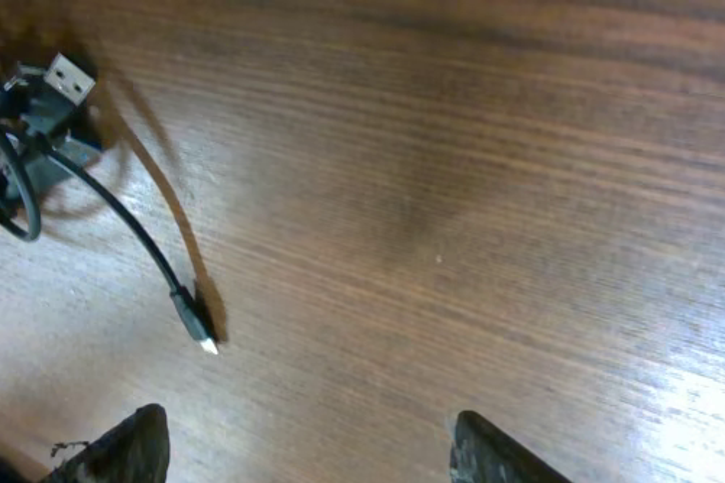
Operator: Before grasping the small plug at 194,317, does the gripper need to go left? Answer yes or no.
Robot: yes
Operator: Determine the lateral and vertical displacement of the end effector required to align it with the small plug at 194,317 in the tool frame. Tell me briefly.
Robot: Shift 4.4 centimetres left and 2.0 centimetres down.
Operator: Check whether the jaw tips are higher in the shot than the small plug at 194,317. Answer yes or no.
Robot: No.
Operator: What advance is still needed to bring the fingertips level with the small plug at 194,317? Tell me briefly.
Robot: Roughly 7.6 centimetres.
